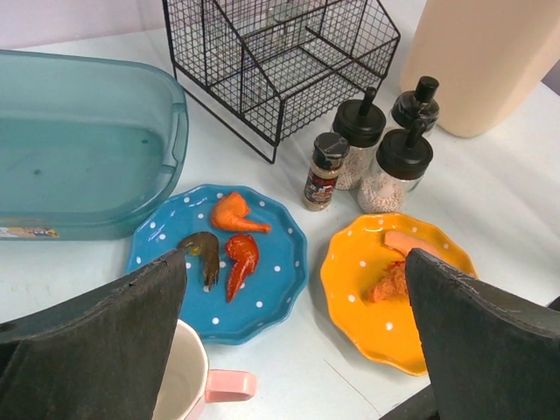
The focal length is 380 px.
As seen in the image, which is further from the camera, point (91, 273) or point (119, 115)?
point (119, 115)

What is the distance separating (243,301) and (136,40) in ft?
1.686

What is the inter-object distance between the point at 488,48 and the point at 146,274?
1.804 ft

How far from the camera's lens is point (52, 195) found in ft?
1.547

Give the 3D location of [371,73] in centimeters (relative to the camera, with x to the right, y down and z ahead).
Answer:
(16.7, -25.0, 67.7)

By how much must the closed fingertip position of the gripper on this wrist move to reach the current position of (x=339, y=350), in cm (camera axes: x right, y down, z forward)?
(5.8, 13.1, 24.9)

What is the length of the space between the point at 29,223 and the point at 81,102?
0.226 meters

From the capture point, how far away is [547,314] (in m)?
0.078

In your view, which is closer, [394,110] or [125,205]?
[125,205]

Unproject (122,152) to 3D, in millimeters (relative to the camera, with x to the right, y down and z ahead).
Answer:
(-212, -78, 520)

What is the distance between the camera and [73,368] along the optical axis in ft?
0.251

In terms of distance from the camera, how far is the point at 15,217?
0.368m

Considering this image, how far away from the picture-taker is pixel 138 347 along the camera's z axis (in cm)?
10.6

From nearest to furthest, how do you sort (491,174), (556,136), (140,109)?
(140,109) < (491,174) < (556,136)

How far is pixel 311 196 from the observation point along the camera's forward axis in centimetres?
47.8

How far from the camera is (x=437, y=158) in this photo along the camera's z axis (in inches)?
22.77

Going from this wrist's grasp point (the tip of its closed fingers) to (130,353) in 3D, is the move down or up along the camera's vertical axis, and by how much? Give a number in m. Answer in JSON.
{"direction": "down", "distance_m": 0.019}

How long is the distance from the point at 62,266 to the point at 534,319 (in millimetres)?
456

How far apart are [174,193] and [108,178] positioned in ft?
0.283

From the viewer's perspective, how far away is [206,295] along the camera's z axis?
0.410m

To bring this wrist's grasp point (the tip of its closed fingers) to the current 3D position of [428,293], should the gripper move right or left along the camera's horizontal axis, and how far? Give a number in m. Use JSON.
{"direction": "right", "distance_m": 0.042}

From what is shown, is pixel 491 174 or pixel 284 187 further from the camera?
pixel 491 174

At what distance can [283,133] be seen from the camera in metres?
0.562

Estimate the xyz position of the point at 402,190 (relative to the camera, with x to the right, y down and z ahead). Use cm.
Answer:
(14.9, -2.4, 45.3)

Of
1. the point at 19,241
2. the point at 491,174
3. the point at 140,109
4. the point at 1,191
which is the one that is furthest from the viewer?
the point at 491,174

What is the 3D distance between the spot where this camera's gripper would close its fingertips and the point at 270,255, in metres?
0.297

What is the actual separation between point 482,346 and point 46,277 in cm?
44.6
